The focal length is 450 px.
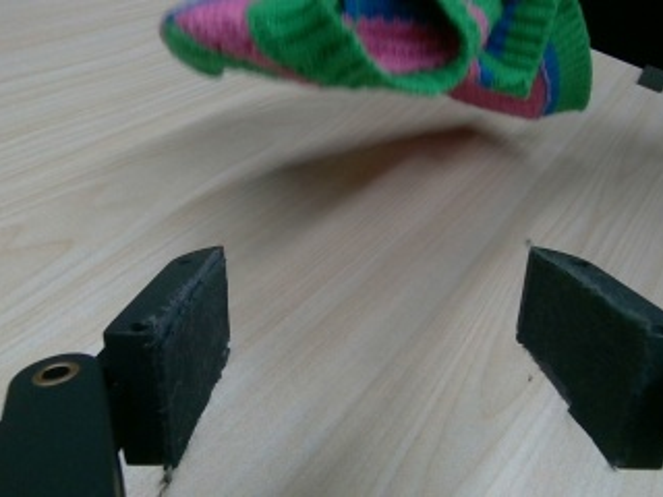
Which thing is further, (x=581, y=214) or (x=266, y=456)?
(x=581, y=214)

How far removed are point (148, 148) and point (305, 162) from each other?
8.2cm

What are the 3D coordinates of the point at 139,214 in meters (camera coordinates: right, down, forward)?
(-0.086, -0.015, 0.201)

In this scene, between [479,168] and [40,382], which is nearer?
[40,382]

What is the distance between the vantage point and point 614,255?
22.5 centimetres

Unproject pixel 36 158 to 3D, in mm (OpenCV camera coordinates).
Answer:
(-142, -43, 215)

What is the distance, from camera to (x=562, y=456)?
15.1 centimetres

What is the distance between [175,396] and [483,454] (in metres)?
0.117

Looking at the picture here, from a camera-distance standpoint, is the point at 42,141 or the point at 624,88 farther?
the point at 624,88

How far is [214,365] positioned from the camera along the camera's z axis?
8.9cm

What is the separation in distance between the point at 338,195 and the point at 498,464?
137 millimetres

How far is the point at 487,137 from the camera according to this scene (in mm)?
284

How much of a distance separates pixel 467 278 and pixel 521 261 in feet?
0.106

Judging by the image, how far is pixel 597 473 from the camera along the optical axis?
0.489ft

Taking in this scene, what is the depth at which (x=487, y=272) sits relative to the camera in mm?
205

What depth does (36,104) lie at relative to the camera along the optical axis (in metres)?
0.243

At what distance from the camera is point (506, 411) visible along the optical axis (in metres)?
0.160
